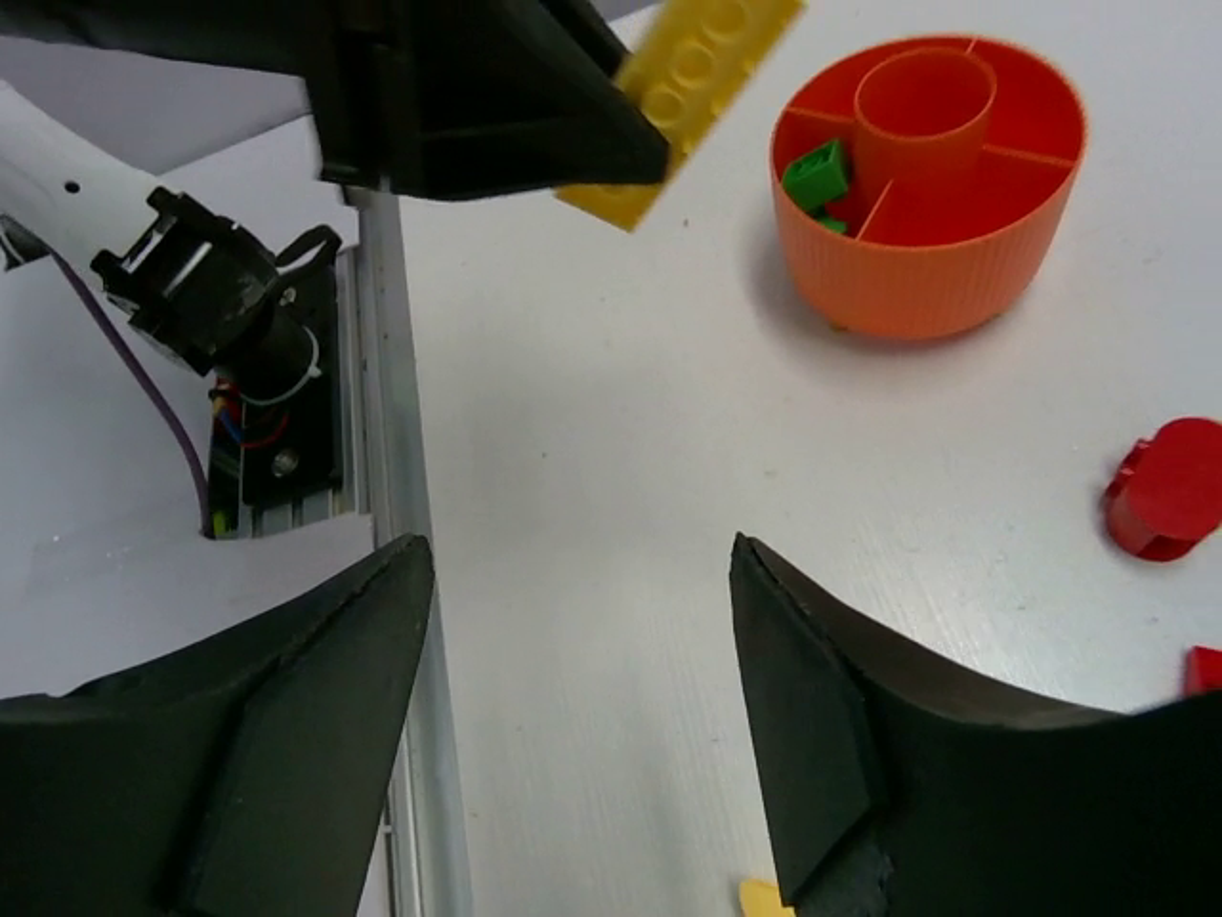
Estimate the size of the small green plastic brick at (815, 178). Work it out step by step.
Real size: about 3.0 cm
Edges: (790, 192), (844, 164)
Apparent size = sqrt((844 - 790)^2 + (192 - 164)^2) = 61 px
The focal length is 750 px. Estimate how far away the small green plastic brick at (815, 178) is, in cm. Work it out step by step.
Distance from the camera = focal length * real size / apparent size = 750 * 3.0 / 61 = 36.9 cm
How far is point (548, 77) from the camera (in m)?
0.204
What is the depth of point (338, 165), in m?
0.205
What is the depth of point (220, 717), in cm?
7.0
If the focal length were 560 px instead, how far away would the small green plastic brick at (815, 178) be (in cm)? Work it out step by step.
Distance from the camera = focal length * real size / apparent size = 560 * 3.0 / 61 = 27.5 cm
